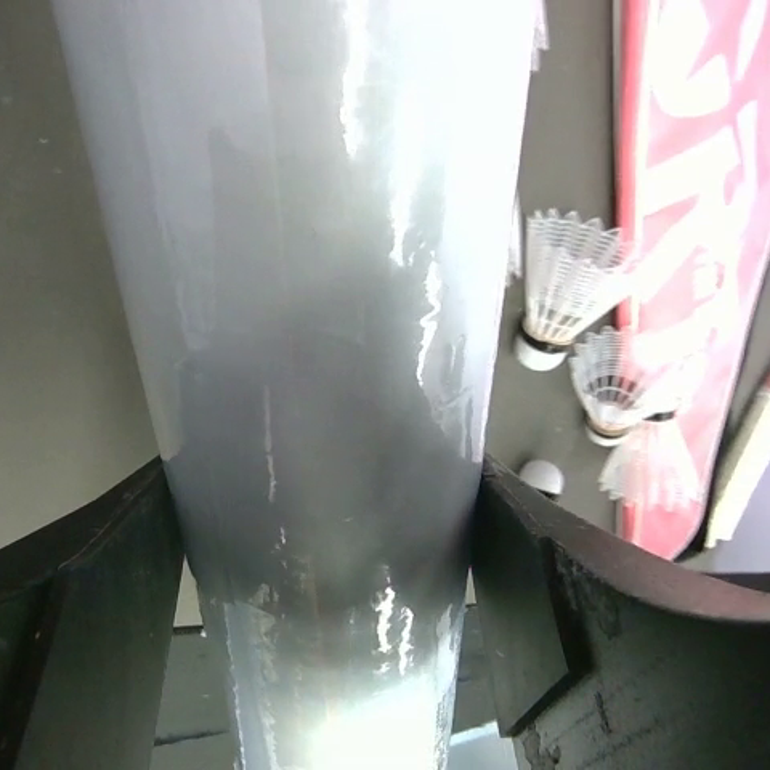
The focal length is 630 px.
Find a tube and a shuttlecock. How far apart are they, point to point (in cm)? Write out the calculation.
Tube: pixel (305, 159), depth: about 7.1 cm
Shuttlecock: pixel (576, 260), depth: about 28.2 cm
Difference in the image plane: about 12.1 cm
Depth difference = 28.2 - 7.1 = 21.1 cm
Total distance = sqrt(difference in the image plane^2 + depth difference^2) = sqrt(12.1^2 + 21.1^2) = 24.3 cm
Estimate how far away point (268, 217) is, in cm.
7.4
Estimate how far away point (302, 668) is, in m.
0.119
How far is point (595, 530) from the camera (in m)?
0.096
